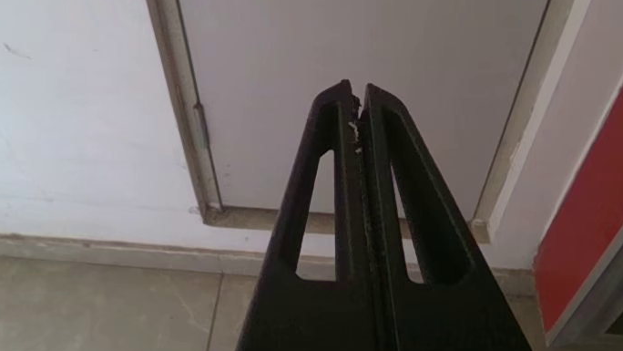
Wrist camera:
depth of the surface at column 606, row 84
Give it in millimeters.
Its depth is about 840 millimeters.
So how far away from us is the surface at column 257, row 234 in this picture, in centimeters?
122.7 centimeters.
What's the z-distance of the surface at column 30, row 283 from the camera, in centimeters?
133.2 centimeters.
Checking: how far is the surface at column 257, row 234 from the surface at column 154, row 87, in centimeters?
Roughly 41.4 centimeters in a straight line.
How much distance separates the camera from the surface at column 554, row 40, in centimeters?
The surface at column 554, row 40 sits about 82.5 centimeters away.
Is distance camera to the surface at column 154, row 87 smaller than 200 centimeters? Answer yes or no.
Yes.
